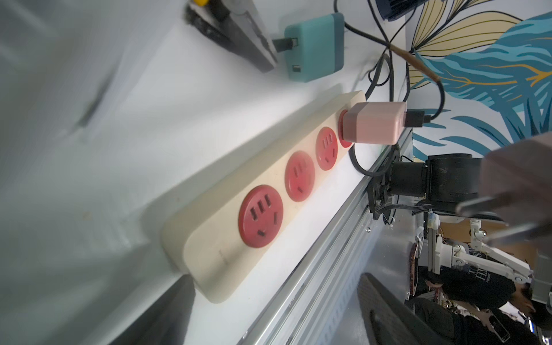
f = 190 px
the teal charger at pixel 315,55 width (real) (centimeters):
5
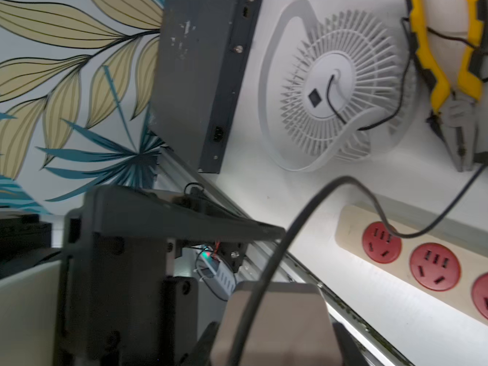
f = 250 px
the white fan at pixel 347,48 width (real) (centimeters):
16
